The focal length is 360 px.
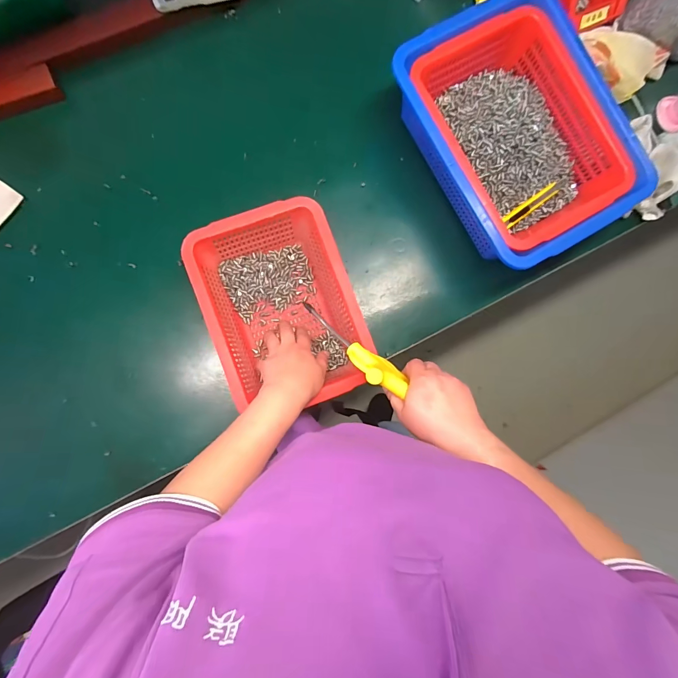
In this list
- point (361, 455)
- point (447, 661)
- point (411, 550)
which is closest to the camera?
point (447, 661)

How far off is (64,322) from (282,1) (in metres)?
0.619

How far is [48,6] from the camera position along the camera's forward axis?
1.681 ft

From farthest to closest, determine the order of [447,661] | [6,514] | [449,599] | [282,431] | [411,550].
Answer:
[6,514] > [282,431] > [411,550] > [449,599] > [447,661]

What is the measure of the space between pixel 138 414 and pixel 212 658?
0.464m

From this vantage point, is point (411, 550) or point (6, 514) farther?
point (6, 514)

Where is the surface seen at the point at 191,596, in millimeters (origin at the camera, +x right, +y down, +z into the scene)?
(-77, 135, 181)

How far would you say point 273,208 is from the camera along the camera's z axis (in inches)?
18.90

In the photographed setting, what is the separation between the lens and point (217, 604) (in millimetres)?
182

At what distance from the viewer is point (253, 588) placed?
7.50 inches

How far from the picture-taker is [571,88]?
54.7cm

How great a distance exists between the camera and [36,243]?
529 millimetres

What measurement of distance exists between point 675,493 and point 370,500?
0.500m

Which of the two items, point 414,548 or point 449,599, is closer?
point 449,599

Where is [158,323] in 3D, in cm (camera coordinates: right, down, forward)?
(-28.9, -2.5, 56.3)

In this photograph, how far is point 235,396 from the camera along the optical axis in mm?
461

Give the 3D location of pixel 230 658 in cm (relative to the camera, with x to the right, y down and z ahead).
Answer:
(-5.1, 15.0, 16.3)

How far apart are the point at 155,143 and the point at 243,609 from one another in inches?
24.69

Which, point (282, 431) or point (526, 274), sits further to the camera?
point (526, 274)

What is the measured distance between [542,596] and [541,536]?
4.1 centimetres

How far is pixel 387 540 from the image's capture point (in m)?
0.217

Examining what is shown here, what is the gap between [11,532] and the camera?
1.968 ft

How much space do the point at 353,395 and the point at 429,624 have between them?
47.1cm
